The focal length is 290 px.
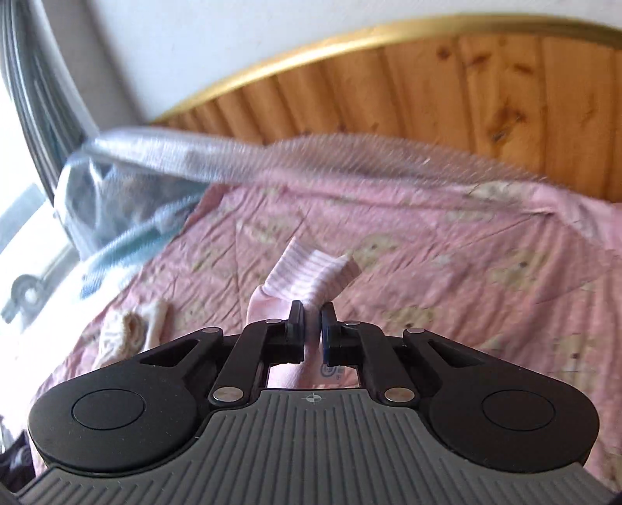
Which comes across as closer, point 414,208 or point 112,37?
point 414,208

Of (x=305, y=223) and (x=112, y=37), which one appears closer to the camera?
(x=305, y=223)

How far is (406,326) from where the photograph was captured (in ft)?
0.83

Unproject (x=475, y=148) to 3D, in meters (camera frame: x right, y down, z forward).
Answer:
(0.192, -0.117, 0.303)

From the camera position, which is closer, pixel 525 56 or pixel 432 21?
pixel 525 56

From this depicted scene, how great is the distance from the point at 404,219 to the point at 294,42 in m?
0.29

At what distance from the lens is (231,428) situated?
4.5 centimetres

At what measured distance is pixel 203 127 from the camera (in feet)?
1.95

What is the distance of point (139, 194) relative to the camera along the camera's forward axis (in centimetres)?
65.7

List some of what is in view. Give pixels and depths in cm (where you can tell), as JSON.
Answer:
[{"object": "clear plastic bag", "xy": [117, 175]}, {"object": "wooden headboard", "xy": [467, 109], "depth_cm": 27.6}]

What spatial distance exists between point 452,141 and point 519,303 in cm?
20.8

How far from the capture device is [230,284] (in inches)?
15.36

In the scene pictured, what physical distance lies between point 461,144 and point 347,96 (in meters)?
0.16

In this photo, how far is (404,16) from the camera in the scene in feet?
0.79

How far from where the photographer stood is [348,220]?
1.300ft

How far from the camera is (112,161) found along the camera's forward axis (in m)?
0.60

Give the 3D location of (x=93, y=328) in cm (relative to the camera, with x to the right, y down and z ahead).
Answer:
(-44.5, 16.7, 43.1)

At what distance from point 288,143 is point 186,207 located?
368mm
